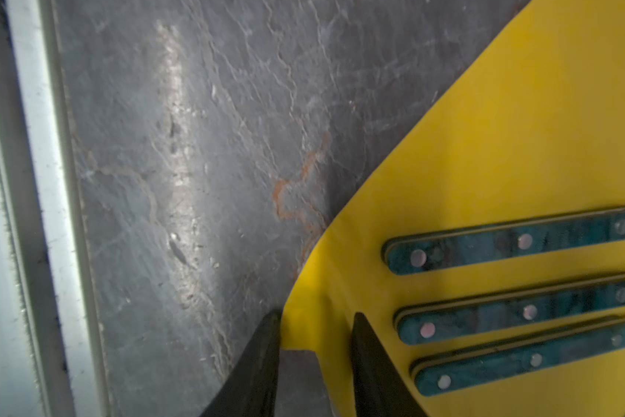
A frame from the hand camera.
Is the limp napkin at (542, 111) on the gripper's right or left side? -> right
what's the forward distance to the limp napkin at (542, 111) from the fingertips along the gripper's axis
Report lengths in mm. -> about 43 millimeters
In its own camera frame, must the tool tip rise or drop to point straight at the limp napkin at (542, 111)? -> up
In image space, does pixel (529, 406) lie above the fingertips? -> no
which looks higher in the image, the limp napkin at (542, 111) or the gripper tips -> the limp napkin at (542, 111)
